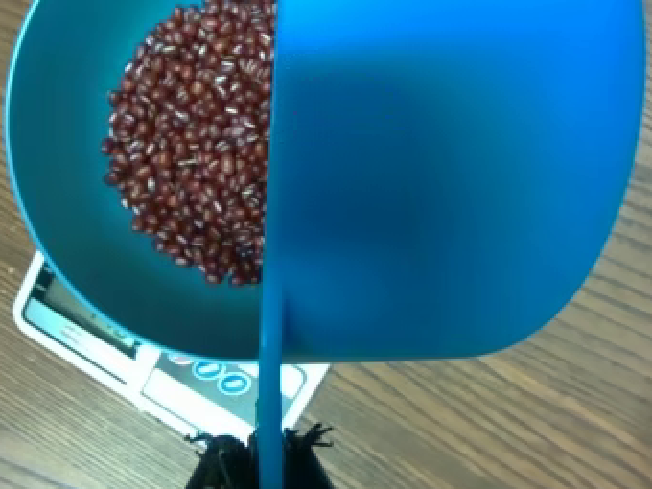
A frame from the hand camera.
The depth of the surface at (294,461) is 81 mm.
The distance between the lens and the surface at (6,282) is 319 mm.
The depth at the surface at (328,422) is 313 mm.
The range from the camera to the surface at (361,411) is 312 mm.
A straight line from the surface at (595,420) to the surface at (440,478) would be 78 mm long.
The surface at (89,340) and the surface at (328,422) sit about 127 mm from each other.
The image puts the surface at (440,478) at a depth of 311 mm.
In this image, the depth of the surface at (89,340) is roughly 302 mm.
